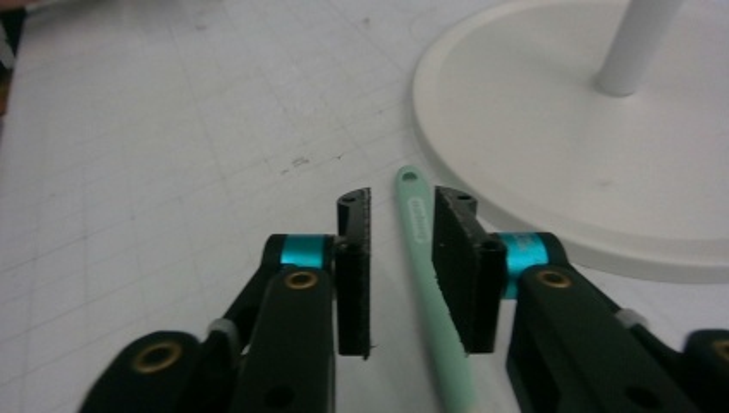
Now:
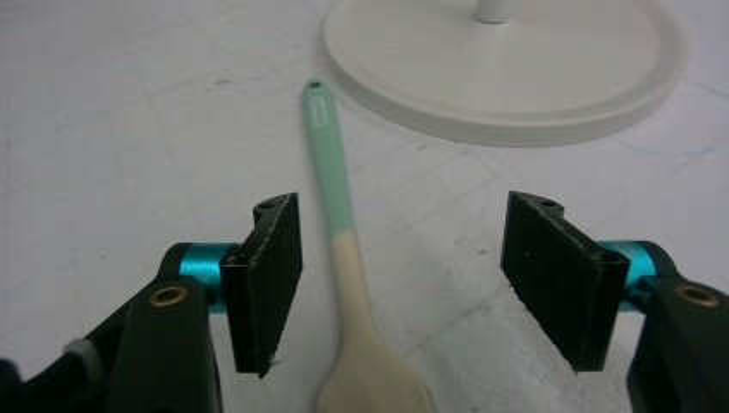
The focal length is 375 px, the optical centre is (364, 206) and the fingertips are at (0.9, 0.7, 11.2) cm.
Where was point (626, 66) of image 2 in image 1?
out of view
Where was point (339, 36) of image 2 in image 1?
[433, 110]
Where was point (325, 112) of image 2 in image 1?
[427, 222]
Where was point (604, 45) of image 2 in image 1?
out of view
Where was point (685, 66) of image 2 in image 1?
out of view
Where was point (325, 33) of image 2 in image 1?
[415, 100]
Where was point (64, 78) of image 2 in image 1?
[136, 147]
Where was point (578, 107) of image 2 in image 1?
out of view
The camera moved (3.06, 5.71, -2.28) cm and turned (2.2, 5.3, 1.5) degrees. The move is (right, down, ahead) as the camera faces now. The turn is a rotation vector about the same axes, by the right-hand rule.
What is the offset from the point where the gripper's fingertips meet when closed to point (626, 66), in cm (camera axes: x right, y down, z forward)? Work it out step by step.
In image 1: out of view, so can't triangulate
Depth ≈ 18.7 cm
Right of the camera ≈ 13.2 cm
Down from the camera ≈ -7.1 cm
From the fingertips = (right, down, depth) - fingertips = (13.2, -7.1, 18.7) - (0.9, 0.7, 11.2) = (12.3, -7.8, 7.5) cm
If I closed now, would that point be between the fingertips? no
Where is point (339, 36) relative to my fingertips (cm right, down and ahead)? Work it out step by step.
In image 1: (433, 110)
Lens distortion: small
Without the rotation = (433, 110) rotated by (-2.2, -5.3, -1.5) degrees = (395, 125)
Disparity in y = 125 - 36 = 89 px
Pixels from centre = 125 - 206 = -81 px
Depth = (focal length × move down - pixels from centre × move ahead) / disparity = (375 × 5.71 - (-81) × (-2.28)) / 89 = (2141.25 - 184.68) / 89 = 1956.57 / 89 = 22.0 cm
Right of the camera = (x - centre x) × depth / focal length = (339 - 364) × 22.0 / 375 = -1.5 cm
Down from the camera = (y - centre y) × depth / focal length = (36 - 206) × 22.0 / 375 = -10.0 cm
From the fingertips = (right, down, depth) - fingertips = (-1.5, -10.0, 22.0) - (0.9, 0.7, 11.2) = (-2.4, -10.7, 10.8) cm
If I closed now, would that point be between the fingertips? no
